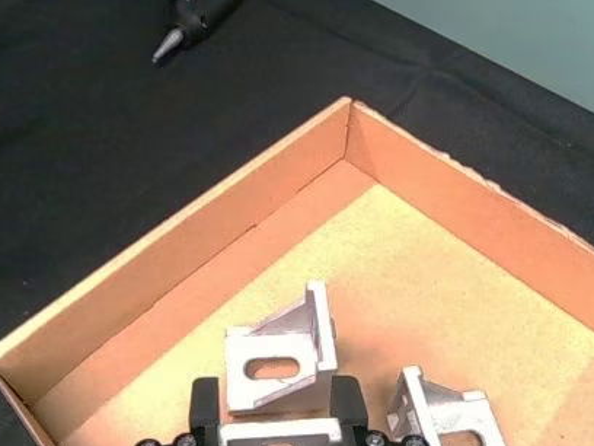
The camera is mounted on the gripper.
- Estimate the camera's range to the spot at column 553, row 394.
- About 242 millimetres.
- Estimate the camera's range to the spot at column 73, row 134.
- About 316 millimetres.
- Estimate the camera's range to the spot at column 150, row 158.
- About 309 millimetres.
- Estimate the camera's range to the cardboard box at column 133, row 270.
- About 229 millimetres.
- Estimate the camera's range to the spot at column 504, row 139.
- About 325 millimetres.
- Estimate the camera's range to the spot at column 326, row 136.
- About 285 millimetres.
